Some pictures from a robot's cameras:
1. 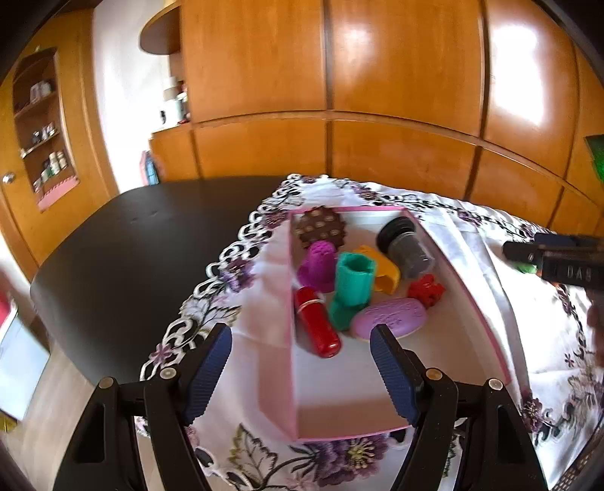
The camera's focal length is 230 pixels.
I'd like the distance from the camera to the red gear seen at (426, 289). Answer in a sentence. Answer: I'd estimate 225 millimeters.
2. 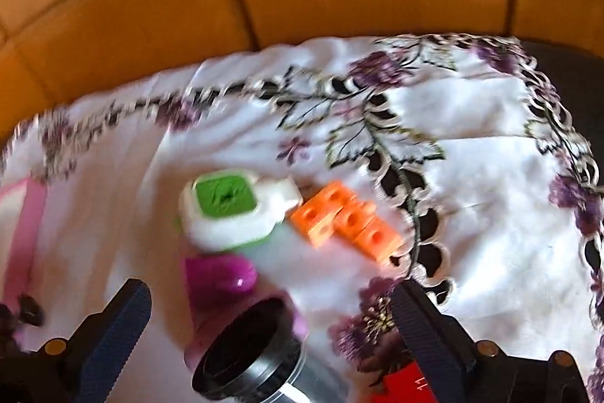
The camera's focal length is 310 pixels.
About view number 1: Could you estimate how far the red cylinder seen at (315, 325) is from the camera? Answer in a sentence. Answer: The camera is 197 millimeters from the red cylinder seen at (315, 325).
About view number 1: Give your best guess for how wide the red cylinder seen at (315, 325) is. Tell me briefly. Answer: Something like 23 millimeters.
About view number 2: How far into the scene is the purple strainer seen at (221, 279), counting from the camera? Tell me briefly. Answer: 177 millimeters or so.
